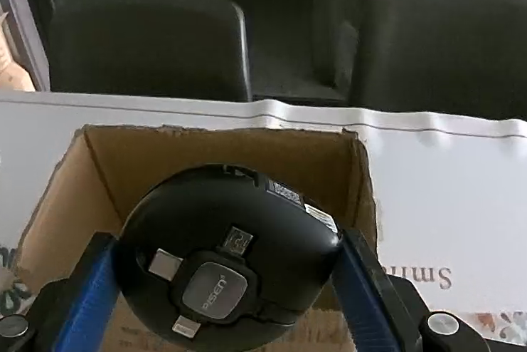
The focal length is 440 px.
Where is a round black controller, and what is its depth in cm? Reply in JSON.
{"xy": [220, 258], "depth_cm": 10.1}
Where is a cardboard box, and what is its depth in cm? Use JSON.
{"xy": [105, 171], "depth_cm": 39.6}
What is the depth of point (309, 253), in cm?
10.3
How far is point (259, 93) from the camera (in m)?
1.83
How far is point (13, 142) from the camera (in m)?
0.61
